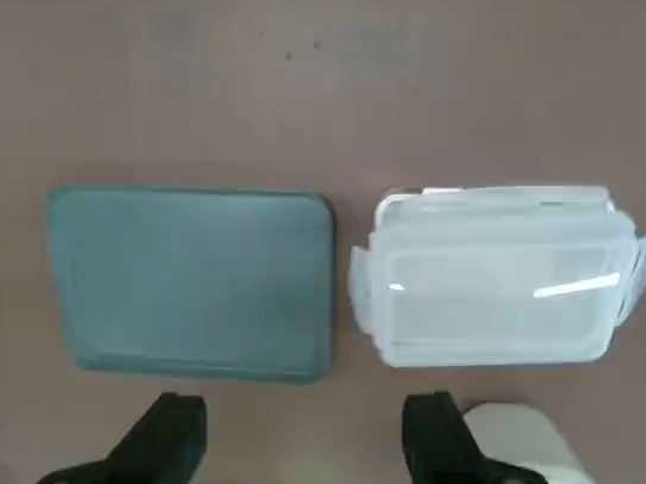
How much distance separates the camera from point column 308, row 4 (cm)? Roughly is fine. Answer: 49 centimeters
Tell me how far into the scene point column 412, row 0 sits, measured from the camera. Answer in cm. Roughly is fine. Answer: 48 centimeters
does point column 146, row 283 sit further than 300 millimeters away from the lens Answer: yep
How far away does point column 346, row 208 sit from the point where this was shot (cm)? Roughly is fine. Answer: 54 centimeters
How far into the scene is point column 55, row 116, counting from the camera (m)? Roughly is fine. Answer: 0.55 meters
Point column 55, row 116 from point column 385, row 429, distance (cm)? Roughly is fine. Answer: 56 centimeters
